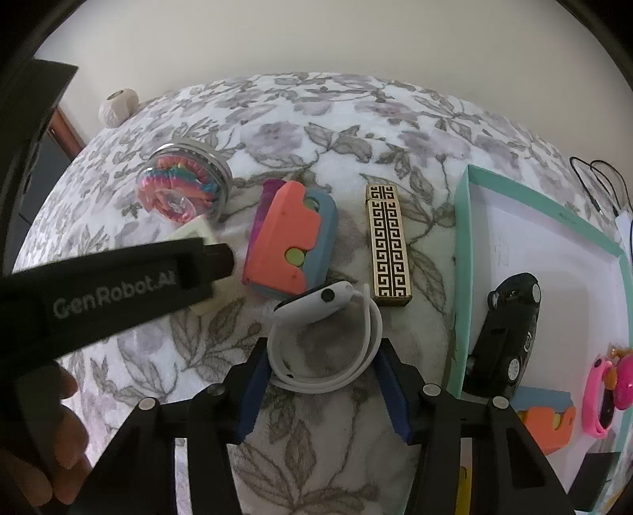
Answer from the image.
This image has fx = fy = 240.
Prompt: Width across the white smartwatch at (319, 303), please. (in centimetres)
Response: Around 5.6 centimeters

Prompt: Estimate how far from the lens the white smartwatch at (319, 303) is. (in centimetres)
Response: Around 10.5 centimeters

